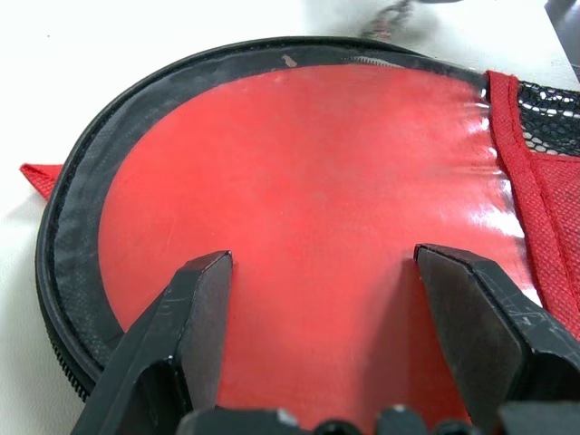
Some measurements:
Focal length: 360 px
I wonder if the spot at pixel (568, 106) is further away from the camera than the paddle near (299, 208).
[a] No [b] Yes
[b] Yes
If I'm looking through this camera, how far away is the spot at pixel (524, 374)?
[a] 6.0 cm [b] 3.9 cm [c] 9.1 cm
[a] 6.0 cm
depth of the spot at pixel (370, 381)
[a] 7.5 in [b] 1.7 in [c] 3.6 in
[c] 3.6 in
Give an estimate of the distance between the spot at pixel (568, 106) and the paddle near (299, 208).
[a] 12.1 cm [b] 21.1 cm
[a] 12.1 cm
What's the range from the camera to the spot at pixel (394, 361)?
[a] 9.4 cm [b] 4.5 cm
[a] 9.4 cm
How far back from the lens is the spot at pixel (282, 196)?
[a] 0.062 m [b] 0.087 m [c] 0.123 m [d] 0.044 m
[c] 0.123 m
